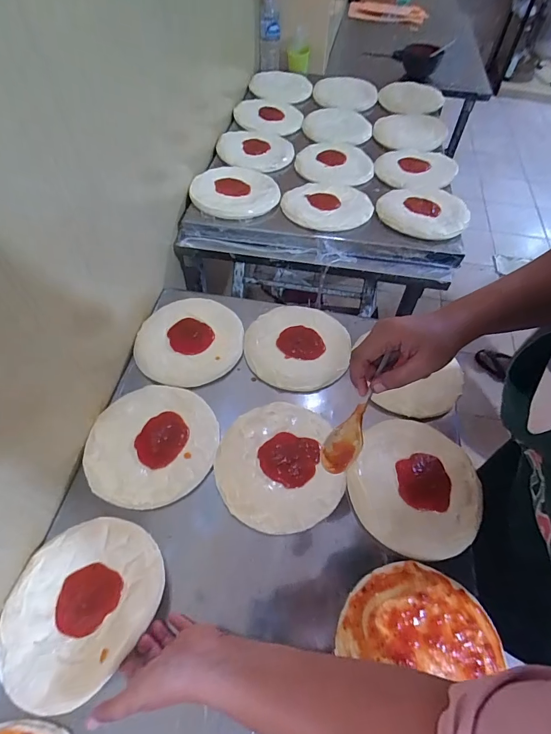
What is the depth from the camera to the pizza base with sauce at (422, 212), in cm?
86.7
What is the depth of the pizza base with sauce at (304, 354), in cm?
73.4
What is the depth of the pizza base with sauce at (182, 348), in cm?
72.1
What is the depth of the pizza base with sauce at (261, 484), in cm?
58.9
